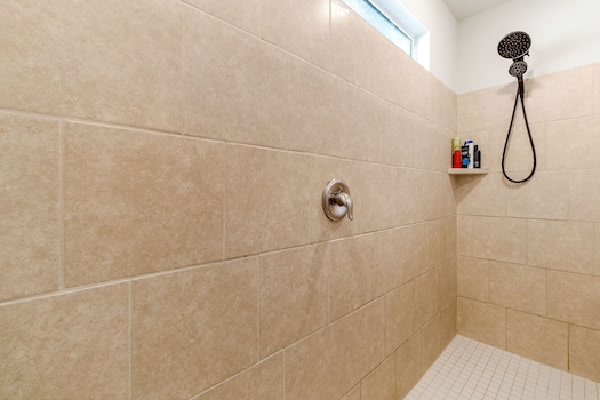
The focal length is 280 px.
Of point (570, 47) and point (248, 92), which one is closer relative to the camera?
point (248, 92)

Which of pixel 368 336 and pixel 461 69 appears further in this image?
pixel 461 69

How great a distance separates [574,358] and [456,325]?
60 centimetres

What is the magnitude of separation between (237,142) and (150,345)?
50cm

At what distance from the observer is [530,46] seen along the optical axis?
1.59 m

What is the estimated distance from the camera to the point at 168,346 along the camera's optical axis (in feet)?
2.10

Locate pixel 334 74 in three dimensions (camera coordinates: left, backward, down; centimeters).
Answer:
(-13, -99, -46)

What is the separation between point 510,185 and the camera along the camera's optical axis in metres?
1.73

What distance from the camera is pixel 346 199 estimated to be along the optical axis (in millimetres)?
914

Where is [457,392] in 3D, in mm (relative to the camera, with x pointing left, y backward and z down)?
(-827, -1486, 998)

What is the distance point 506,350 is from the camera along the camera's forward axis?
71.1 inches

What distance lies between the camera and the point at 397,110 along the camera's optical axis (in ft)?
4.36

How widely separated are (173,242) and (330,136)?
0.62 meters

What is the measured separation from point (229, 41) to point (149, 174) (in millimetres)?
393

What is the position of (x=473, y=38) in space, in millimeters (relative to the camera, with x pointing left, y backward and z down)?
(-1232, -1860, -1148)

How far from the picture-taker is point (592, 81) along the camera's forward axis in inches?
56.7

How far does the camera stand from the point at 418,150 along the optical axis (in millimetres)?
1503

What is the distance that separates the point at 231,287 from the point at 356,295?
578 millimetres

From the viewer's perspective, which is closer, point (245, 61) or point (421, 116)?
point (245, 61)

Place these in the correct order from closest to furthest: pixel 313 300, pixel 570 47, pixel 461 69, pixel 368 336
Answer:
pixel 313 300 < pixel 368 336 < pixel 570 47 < pixel 461 69

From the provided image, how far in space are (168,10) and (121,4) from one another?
0.09m

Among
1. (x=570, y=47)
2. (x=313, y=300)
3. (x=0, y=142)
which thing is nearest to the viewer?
(x=0, y=142)

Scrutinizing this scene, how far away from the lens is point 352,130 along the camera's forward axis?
1.08 metres
